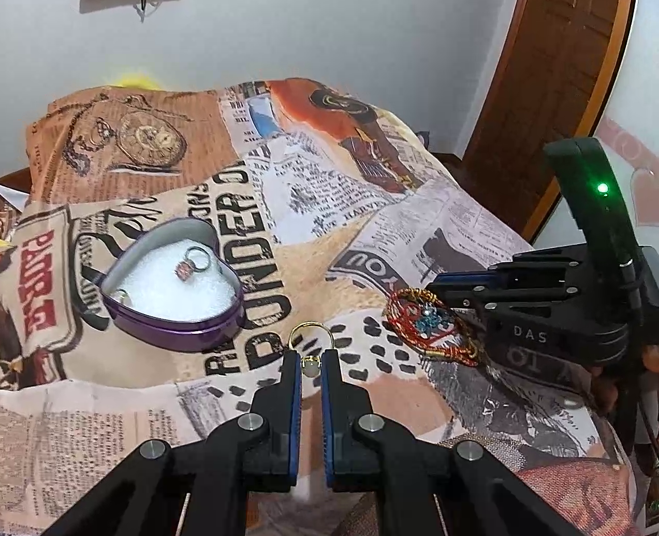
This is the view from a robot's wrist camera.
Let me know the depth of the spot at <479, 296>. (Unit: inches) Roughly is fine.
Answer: 7 inches
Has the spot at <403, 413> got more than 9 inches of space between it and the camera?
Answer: No
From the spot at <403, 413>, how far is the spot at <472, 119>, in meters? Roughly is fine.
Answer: 2.31 meters
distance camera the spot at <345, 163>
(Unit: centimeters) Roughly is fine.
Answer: 45 centimeters
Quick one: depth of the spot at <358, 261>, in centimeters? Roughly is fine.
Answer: 24 centimeters
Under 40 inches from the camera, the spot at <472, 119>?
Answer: No
